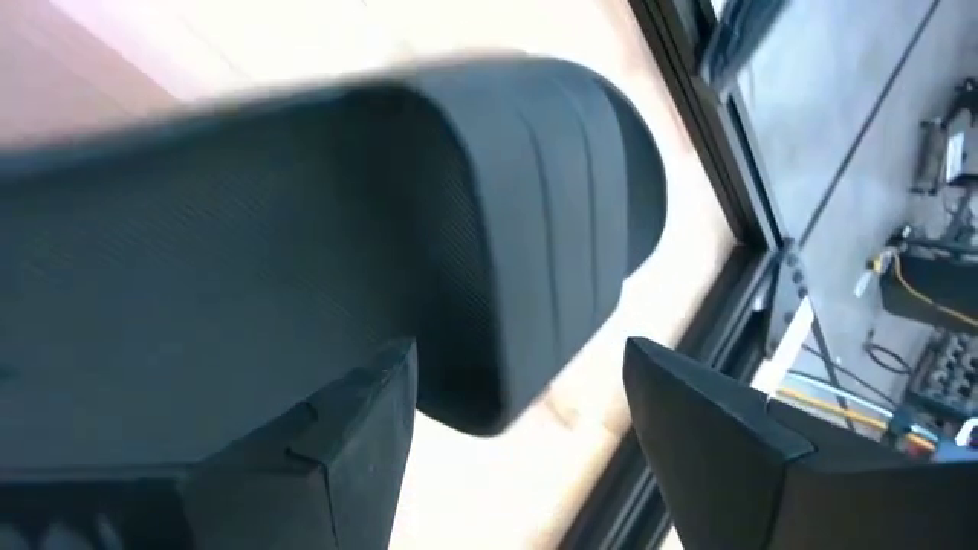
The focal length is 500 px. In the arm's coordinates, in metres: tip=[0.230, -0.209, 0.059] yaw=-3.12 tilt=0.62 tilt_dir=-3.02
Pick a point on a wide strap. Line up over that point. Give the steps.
Wide strap: pixel (457, 229)
Going straight down, the gripper lands at: (440, 303)
Gap right in the image ≈ 0.002 m
Gap up in the image ≈ 0.022 m
Image right, in the arm's axes = (cos(yaw), sin(yaw)) = (cos(-3.12), sin(-3.12)) = (-1.000, -0.022)
Image up, in the arm's axes = (-sin(yaw), cos(yaw)) = (0.022, -1.000)
Move = gap right × image right + gap up × image up = 0.002 × (-1.000, -0.022) + 0.022 × (0.022, -1.000) = (-0.002, -0.022) m
Target = tip + move = (0.230, -0.209) + (-0.002, -0.022) = (0.228, -0.231) m
Distance to move = √((-0.002)² + (-0.022)²) = 0.022 m
Lined up to begin with (within 0.02 m)? 0.022 ≥ 0.02, so no
